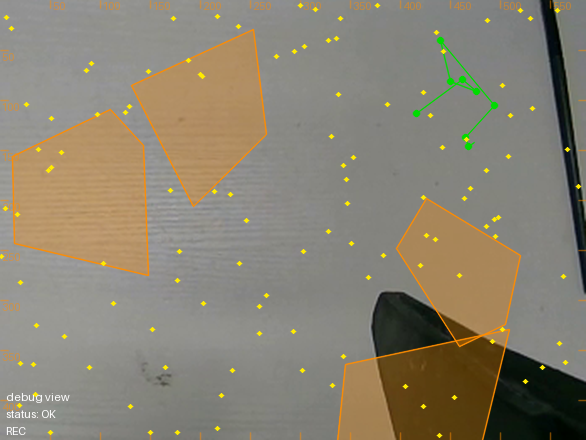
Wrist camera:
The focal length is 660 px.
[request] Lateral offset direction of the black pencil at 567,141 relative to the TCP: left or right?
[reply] Easy: right.
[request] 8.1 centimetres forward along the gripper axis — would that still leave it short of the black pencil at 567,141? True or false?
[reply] true
